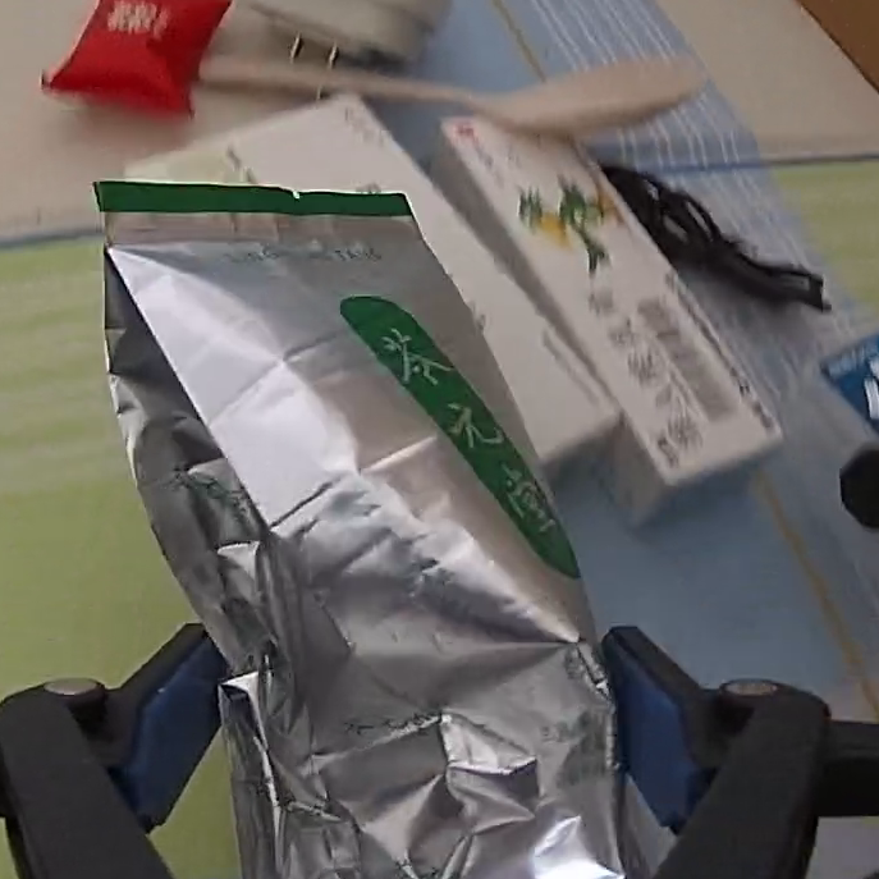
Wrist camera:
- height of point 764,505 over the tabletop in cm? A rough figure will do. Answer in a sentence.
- Its height is 0 centimetres.
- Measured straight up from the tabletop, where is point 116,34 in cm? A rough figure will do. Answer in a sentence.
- It's 2 centimetres up.
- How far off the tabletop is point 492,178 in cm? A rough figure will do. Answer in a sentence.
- Its height is 2 centimetres.
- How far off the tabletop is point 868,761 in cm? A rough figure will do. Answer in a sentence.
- It's 12 centimetres up.
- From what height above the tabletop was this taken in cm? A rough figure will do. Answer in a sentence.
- The camera is at 20 centimetres.
